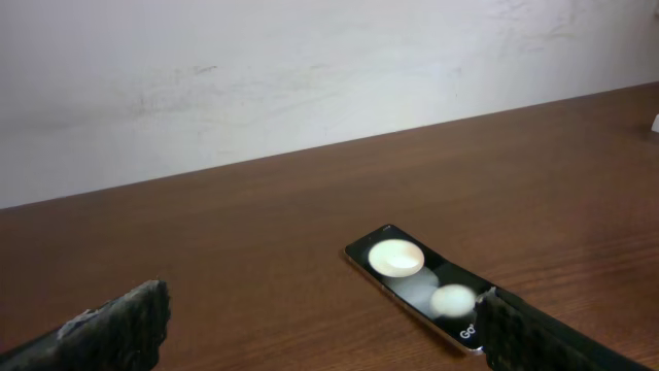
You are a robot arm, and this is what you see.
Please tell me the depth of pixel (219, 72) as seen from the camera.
539 mm
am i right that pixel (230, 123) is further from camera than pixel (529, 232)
Yes
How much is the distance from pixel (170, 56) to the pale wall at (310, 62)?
219 mm
